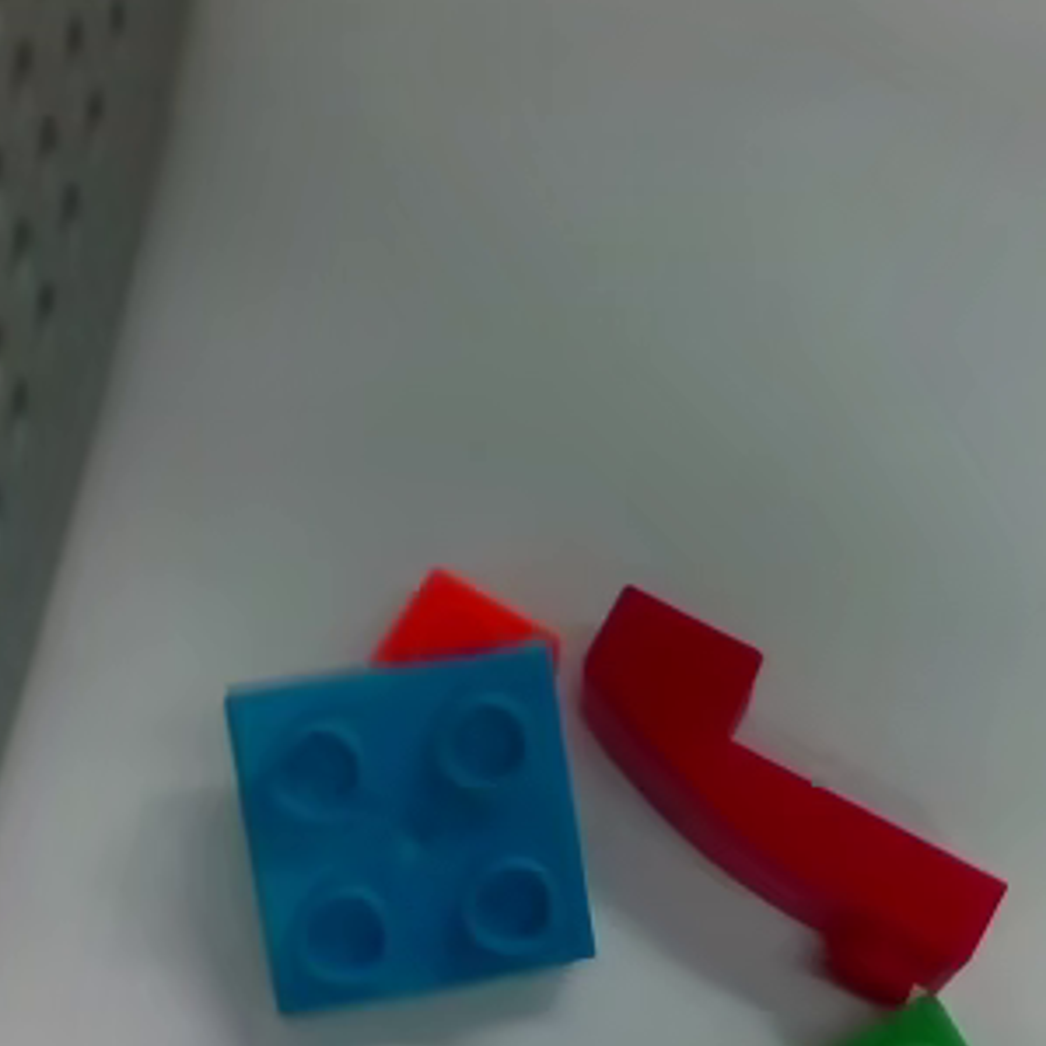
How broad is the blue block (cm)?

3

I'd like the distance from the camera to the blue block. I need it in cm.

20

